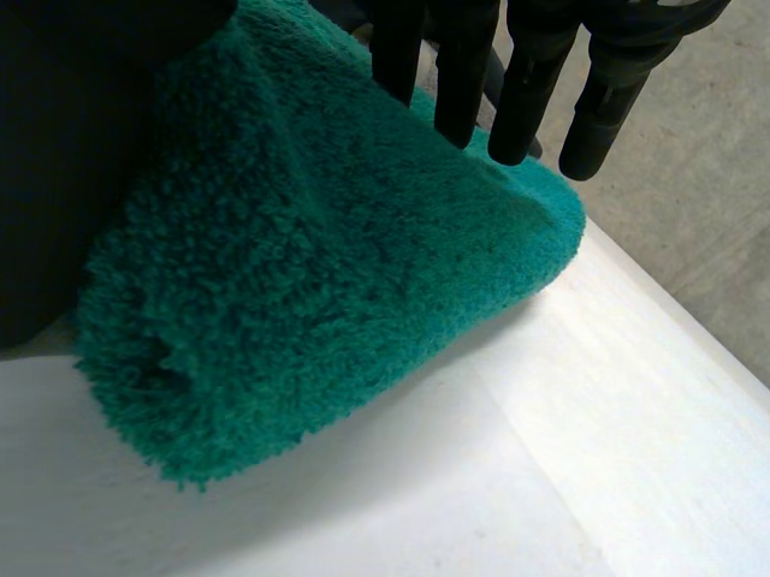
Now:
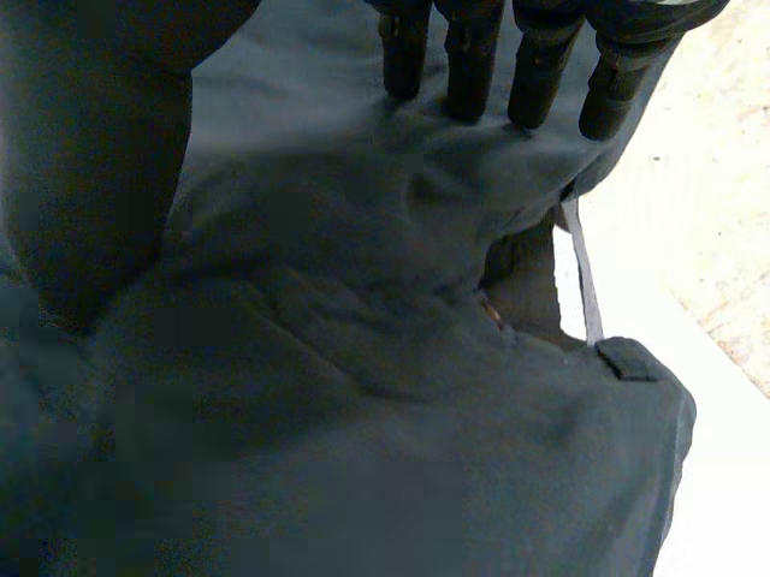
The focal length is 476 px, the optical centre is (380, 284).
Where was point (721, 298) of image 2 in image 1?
[683, 262]
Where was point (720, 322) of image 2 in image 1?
[683, 285]
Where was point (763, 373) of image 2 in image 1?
[726, 328]
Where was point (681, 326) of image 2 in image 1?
[652, 286]
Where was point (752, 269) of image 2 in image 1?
[710, 232]
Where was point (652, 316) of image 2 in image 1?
[628, 273]
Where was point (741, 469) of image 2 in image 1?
[732, 397]
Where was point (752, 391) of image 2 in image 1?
[719, 344]
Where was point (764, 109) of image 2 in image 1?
[711, 85]
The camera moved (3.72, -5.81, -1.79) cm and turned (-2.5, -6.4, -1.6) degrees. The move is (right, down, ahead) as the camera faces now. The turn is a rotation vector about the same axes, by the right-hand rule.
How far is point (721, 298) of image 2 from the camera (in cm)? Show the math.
In image 1: (683, 262)
Lens distortion: small
Corrected for the turn = (683, 262) rotated by (2.5, 6.4, 1.6) degrees = (766, 248)
Parallax in y = 248 - 298 = -50 px
Pixels from centre = 248 - 284 = -36 px
Depth = (focal length * move down - pixels from centre * move ahead) / parallax = (476 * (-5.81) - (-36) * (-1.79)) / (-50) = (-2765.56 - 64.44) / (-50) = -2830 / (-50) = 56.6 cm
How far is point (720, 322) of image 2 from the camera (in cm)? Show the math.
In image 1: (683, 285)
Lens distortion: small
Corrected for the turn = (683, 285) rotated by (2.5, 6.4, 1.6) degrees = (764, 273)
Parallax in y = 273 - 322 = -49 px
Pixels from centre = 273 - 284 = -11 px
Depth = (focal length * move down - pixels from centre * move ahead) / parallax = (476 * (-5.81) - (-11) * (-1.79)) / (-49) = (-2765.56 - 19.69) / (-49) = -2785.25 / (-49) = 56.8 cm
